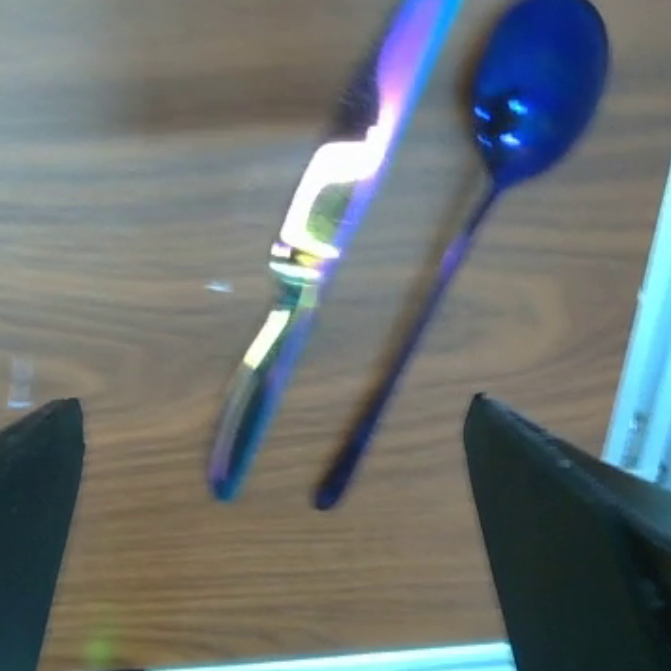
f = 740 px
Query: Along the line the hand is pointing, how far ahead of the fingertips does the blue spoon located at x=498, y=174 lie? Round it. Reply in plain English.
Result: 0.09 meters along the approach axis.
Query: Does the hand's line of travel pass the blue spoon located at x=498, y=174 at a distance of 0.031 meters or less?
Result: No.
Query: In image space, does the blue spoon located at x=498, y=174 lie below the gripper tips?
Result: No.
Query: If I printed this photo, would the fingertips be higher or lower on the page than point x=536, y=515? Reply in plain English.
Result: In the photo, the fingertips appear higher than point x=536, y=515.
